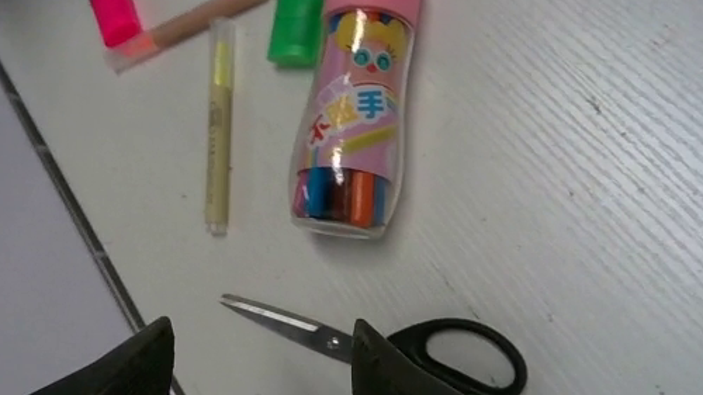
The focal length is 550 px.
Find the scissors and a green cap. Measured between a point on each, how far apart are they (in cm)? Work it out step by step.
Scissors: at (307, 332), depth ≈ 27.7 cm
Green cap: at (294, 45), depth ≈ 27.4 cm
Difference across the image ≈ 14.3 cm
Depth difference = 27.7 − 27.4 = 0.3 cm
Straight-line distance = √(difference across the image² + depth difference²) = √(14.3² + 0.3²) = 14.3 cm
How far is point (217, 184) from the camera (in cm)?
30.0
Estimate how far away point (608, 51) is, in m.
0.221
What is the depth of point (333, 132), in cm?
23.0
